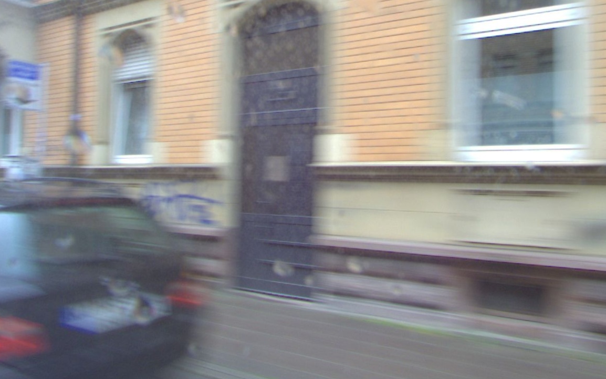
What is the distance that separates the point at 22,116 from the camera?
9898 mm

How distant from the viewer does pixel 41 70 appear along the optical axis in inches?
335

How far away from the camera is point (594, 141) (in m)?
4.35

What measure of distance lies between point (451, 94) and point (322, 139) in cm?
151

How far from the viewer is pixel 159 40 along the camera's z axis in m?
7.53

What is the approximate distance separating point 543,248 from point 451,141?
1282 millimetres

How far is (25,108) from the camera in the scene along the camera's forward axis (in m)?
8.31

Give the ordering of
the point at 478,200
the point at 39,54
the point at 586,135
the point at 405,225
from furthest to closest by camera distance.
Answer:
the point at 39,54 > the point at 405,225 > the point at 478,200 > the point at 586,135

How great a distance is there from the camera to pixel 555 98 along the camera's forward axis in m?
4.79

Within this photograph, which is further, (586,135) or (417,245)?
(417,245)

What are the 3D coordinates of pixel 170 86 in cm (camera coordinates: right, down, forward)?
(-189, -141, 738)

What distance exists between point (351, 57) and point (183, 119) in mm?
2742

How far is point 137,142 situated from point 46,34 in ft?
7.93

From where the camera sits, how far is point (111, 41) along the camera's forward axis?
8196 mm

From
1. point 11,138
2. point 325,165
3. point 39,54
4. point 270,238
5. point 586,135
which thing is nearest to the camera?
point 586,135

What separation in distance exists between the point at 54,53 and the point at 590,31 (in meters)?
8.06

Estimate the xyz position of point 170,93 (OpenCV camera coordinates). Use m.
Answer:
(-1.88, -1.31, 7.37)

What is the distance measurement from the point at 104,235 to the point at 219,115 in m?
3.34

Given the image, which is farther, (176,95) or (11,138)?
(11,138)

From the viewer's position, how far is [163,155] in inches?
294

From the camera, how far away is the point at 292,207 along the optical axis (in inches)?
250

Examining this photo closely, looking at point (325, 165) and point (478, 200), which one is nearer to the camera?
point (478, 200)

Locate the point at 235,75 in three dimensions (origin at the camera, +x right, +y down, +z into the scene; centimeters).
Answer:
(-90, -146, 685)
